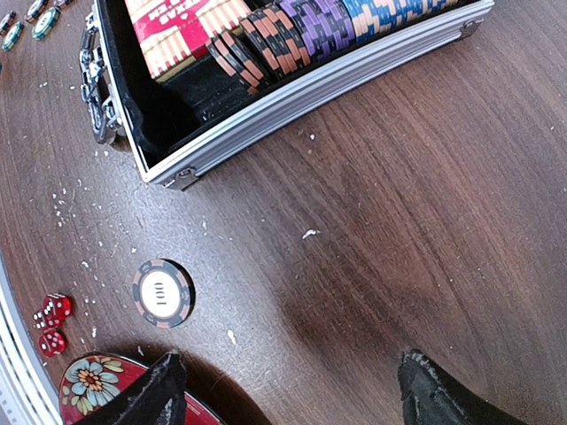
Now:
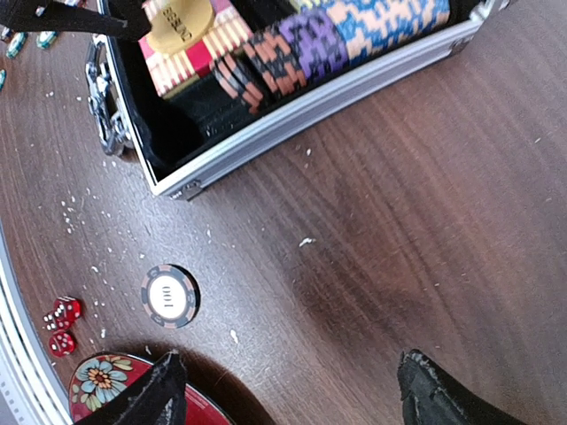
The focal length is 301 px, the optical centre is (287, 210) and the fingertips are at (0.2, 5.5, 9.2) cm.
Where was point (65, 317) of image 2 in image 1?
[54, 315]
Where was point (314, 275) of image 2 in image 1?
[319, 270]
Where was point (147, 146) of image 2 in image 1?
[138, 130]
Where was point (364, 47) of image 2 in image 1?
[371, 24]
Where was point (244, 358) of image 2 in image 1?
[242, 360]
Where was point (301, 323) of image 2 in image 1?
[304, 323]
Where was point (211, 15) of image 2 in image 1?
out of view
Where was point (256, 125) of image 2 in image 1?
[255, 105]
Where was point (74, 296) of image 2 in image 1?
[65, 293]
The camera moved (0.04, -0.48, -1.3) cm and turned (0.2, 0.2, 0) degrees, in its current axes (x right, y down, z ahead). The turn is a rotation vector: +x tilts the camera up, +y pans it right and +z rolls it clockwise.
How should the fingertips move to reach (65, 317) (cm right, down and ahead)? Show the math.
In image 1: (54, 315)
Lens distortion: too large to triangulate
Estimated depth ≈ 16.6 cm
Right of the camera ≈ -16.1 cm
Down from the camera ≈ 7.7 cm
Offset = (right, down, depth) − fingertips = (-16.1, 7.7, 16.6) − (0.2, 5.5, 9.2) = (-16.3, 2.2, 7.4) cm
If I closed now, would that point be between the fingertips? no
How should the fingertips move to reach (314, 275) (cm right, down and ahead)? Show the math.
In image 1: (319, 270)
Lens distortion: small
Corrected for the turn = (319, 270) rotated by (-0.2, -0.2, 0) degrees = (318, 271)
Disparity in x = 318 − 314 = 4 px, too small to triangulate
Estimated depth ≈ 15.7 cm
Right of the camera = (x − centre x) × depth / focal length = (314 − 287) × 15.7 / 301 = 1.4 cm
Down from the camera = (y − centre y) × depth / focal length = (275 − 210) × 15.7 / 301 = 3.4 cm
Offset = (right, down, depth) − fingertips = (1.4, 3.4, 15.7) − (0.2, 5.5, 9.2) = (1.2, -2.1, 6.5) cm
If I closed now, would that point be between the fingertips? no
